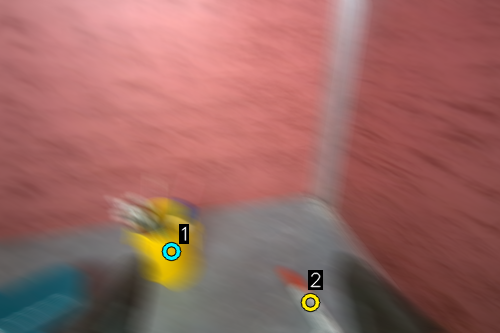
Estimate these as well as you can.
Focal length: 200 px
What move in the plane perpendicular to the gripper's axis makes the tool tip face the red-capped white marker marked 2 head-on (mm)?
Right by 112mm; down by 269mm

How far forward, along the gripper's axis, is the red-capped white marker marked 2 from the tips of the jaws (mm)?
137mm

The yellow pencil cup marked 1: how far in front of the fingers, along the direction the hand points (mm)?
189mm

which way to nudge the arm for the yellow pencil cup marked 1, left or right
Left

